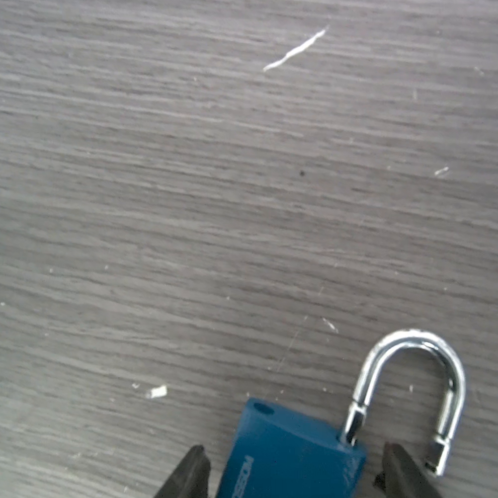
Query: For the shackle located at (x=406, y=339) to come early in a sideways sweep across the picture, which side should the sweep start on, right or left?
Result: right
Query: Which would be the incorrect pick if the instruction was 'take the one on the right in this view', the shackle located at (x=406, y=339) or the padlock located at (x=296, y=461)?
Result: the padlock
